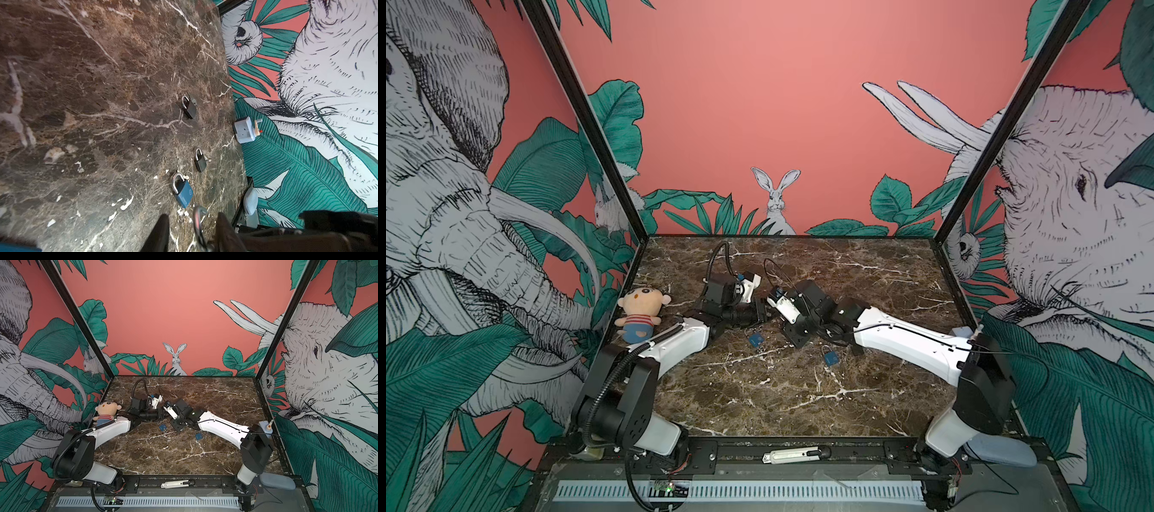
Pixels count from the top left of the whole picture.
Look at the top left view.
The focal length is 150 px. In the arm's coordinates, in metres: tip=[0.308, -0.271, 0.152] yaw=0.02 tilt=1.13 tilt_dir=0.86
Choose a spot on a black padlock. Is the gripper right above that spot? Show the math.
Black padlock: at (199, 162)
Where the gripper would land: (85, 203)
Offset right in the image ≈ 0.224 m
Offset up in the image ≈ 0.057 m
Image right, in the arm's axes = (cos(yaw), sin(yaw)) = (cos(0.02), sin(0.02)) = (1.000, 0.020)
Image up, in the arm's axes = (-sin(yaw), cos(yaw)) = (-0.020, 1.000)
Move = offset right * image right + offset up * image up = 0.224 * (1.000, 0.020) + 0.057 * (-0.020, 1.000) = (0.223, 0.061) m
Goal = tip + move = (0.308, -0.271) + (0.223, 0.061) = (0.531, -0.210) m
Distance to move = sqrt(0.223^2 + 0.061^2) = 0.231 m
Lined up (within 0.02 m)? 0.231 >= 0.02, so no
